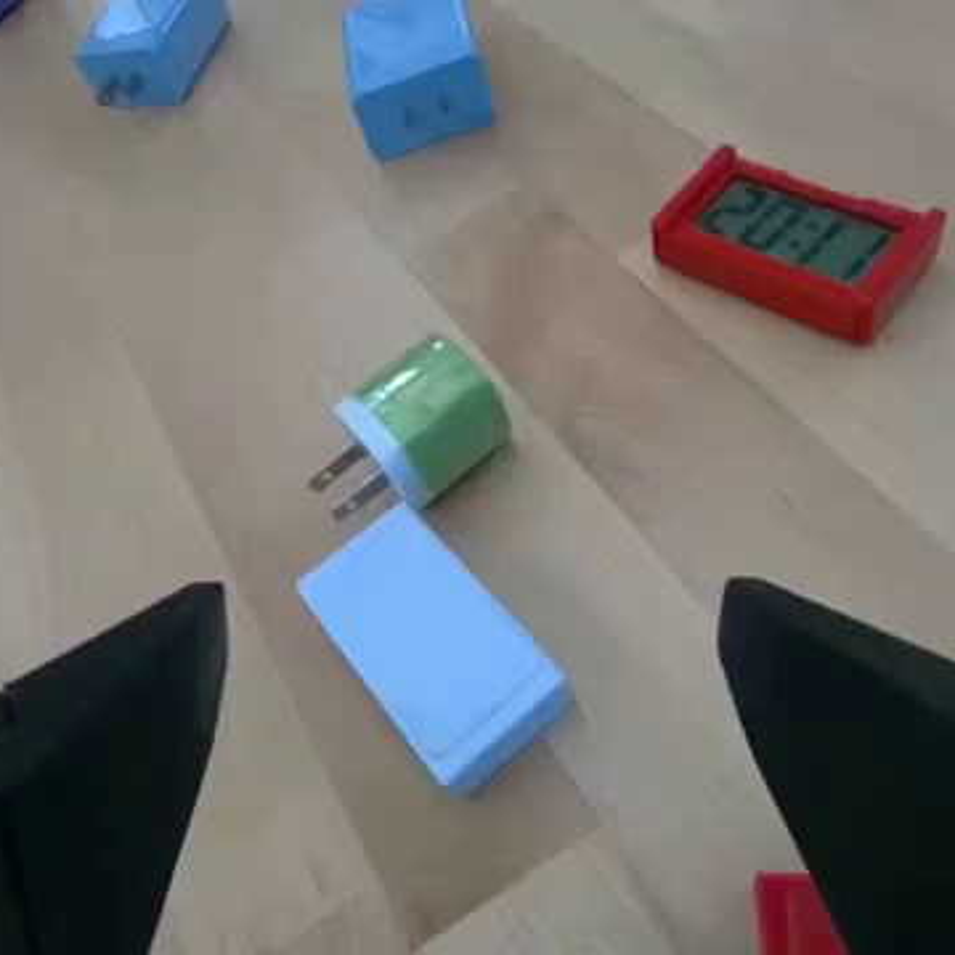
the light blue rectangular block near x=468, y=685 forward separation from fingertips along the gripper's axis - 6.2 cm
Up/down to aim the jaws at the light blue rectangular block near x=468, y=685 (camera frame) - down
